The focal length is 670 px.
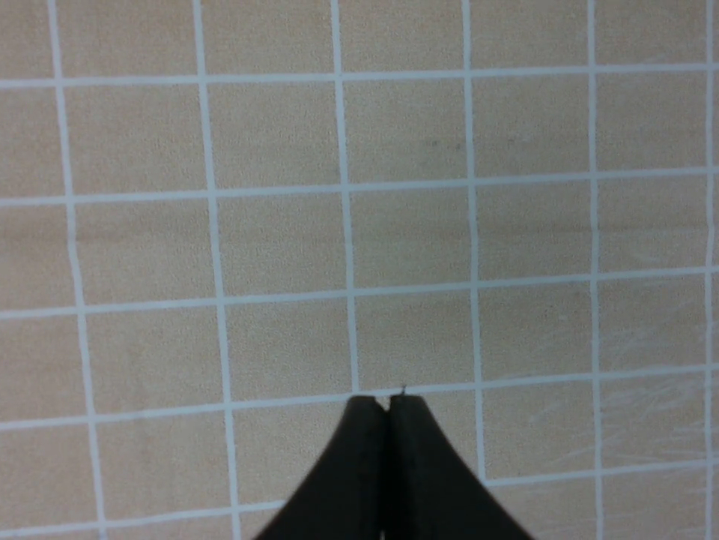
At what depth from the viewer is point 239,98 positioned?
0.772 feet

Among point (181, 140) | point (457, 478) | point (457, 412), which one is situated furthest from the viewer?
point (457, 412)

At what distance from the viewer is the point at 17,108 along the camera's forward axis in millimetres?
228

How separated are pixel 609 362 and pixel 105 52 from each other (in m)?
0.214

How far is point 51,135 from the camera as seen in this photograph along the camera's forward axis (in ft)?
0.753

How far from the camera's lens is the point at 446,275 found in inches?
9.85

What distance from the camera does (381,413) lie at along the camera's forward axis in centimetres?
10.7

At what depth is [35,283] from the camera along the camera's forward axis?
23.3cm

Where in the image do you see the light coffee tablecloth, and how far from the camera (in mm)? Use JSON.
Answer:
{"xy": [413, 226], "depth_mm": 247}

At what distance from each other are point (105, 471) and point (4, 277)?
76 mm

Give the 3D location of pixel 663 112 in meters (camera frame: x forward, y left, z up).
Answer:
(0.255, -0.115, 0.059)

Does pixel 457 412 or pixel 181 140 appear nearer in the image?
pixel 181 140

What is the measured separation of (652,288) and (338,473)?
0.209 meters

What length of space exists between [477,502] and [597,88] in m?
0.208

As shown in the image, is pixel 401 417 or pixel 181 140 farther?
pixel 181 140

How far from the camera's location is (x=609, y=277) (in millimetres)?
258

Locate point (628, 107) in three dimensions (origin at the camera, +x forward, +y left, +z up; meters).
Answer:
(0.253, -0.101, 0.061)

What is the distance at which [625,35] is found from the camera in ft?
0.823
